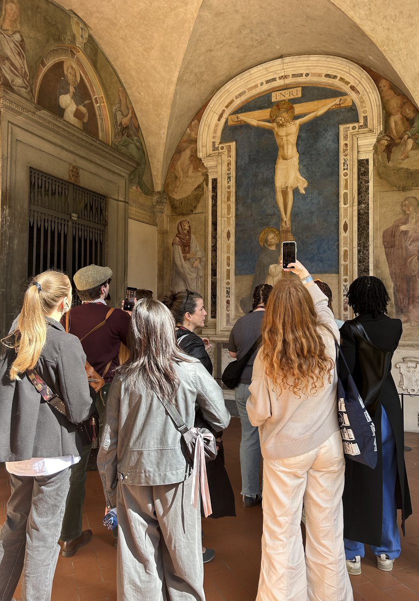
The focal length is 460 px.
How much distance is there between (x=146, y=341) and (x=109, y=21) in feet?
24.2

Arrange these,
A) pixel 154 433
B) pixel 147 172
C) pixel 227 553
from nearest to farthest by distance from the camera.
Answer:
pixel 154 433 → pixel 227 553 → pixel 147 172

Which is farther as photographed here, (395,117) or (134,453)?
(395,117)

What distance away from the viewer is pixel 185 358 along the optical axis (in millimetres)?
2107

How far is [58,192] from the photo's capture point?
692 centimetres

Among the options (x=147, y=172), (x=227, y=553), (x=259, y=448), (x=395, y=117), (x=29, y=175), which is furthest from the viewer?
(x=147, y=172)

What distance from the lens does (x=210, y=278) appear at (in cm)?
888

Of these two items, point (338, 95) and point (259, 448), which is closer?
point (259, 448)

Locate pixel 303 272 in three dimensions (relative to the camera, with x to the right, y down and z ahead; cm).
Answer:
(53, -16, 259)

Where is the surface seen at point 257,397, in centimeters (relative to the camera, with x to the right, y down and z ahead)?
(23, 47, 221)

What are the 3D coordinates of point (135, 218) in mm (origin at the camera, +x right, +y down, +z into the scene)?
(-1432, -1592, 8891)

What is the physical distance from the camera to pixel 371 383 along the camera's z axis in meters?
2.61

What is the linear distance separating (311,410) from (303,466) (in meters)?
0.27

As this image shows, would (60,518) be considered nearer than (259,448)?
Yes

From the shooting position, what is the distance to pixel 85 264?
7578mm

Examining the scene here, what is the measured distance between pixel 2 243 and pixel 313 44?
6.22 metres

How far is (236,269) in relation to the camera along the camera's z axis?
28.5 feet

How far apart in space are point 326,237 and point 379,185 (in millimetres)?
1208

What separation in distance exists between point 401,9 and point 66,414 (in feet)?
23.4

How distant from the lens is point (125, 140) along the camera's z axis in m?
8.58

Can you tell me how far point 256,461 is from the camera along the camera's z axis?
3.86 metres

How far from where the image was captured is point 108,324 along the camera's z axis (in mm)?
3395

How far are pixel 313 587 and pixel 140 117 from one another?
8.51m
